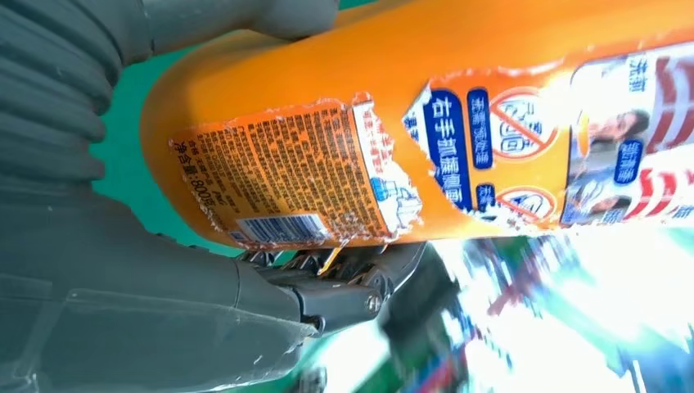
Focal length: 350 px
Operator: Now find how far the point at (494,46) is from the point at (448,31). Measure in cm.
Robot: 1.2 cm
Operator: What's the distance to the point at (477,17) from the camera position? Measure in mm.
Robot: 90 mm
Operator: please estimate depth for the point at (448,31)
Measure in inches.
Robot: 3.5 in
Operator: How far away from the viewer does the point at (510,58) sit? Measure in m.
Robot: 0.088 m
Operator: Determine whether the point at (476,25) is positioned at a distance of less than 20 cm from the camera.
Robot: yes
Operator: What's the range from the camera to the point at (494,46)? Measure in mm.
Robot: 89 mm
